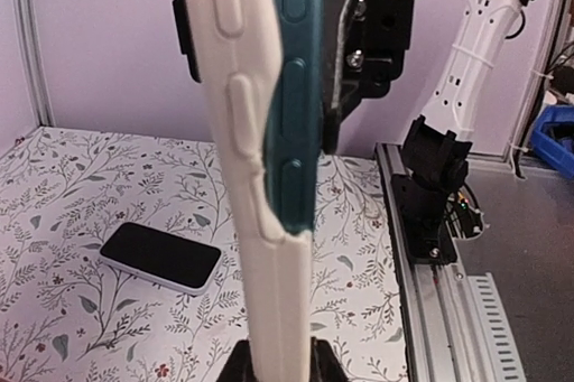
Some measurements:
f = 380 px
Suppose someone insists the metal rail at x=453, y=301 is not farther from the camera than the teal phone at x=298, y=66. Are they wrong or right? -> wrong
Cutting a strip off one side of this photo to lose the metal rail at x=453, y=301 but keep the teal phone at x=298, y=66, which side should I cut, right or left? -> right
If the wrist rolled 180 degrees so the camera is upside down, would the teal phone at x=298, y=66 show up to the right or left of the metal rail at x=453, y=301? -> right
